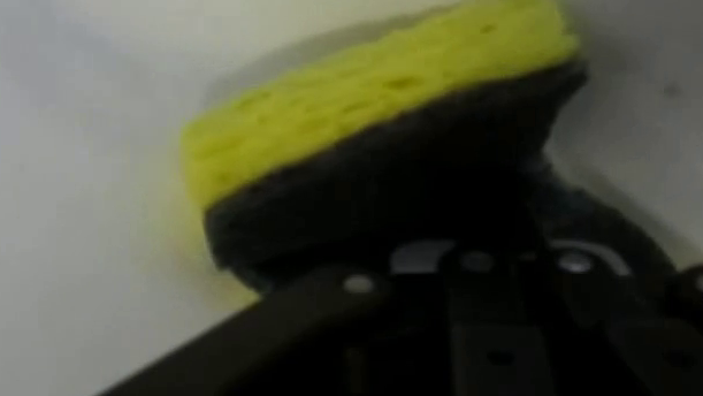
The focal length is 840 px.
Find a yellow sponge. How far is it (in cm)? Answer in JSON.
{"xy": [501, 36], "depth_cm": 14.2}
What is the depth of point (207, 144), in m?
0.151
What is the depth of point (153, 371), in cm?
10.1
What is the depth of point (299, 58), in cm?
16.3
